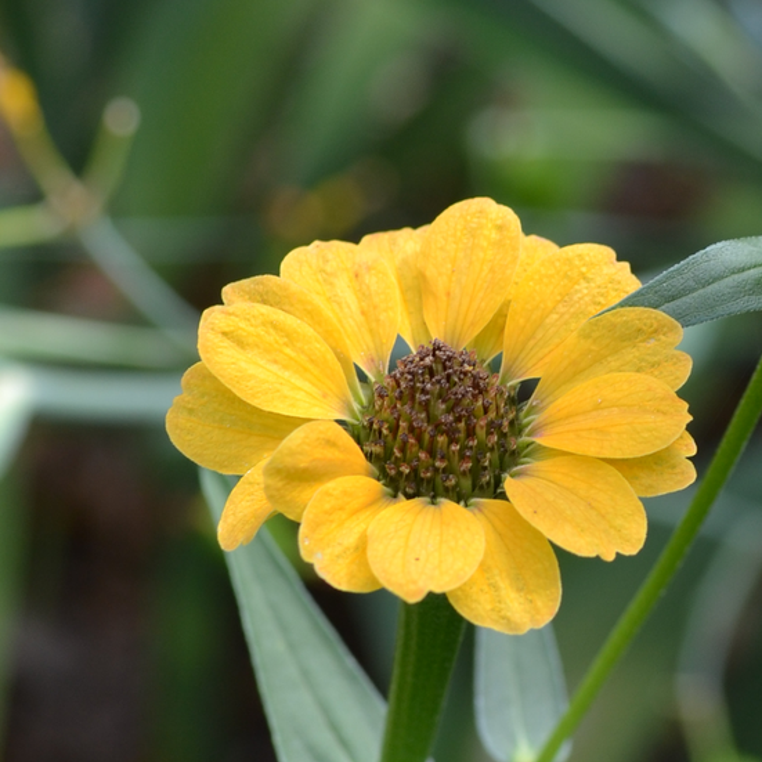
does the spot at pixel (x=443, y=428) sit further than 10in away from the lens No
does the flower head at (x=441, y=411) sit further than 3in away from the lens Yes
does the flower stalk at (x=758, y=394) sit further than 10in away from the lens No
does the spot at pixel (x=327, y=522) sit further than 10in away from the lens No
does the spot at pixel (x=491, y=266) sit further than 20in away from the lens No
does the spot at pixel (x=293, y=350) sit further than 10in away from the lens No
